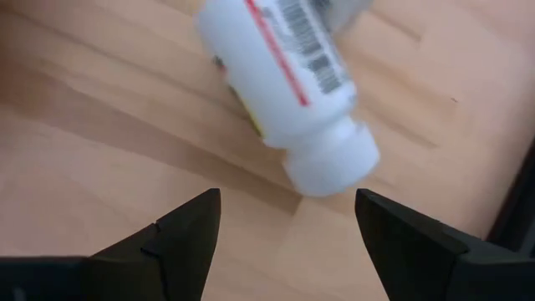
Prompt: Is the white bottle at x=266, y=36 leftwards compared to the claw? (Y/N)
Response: Y.

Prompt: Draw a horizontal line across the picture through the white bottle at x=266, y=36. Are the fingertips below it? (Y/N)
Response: Y.

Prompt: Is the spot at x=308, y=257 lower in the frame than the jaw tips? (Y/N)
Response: Y.

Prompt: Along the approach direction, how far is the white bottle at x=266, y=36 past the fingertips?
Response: 14 mm.

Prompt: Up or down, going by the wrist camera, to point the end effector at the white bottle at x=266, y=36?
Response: Up.

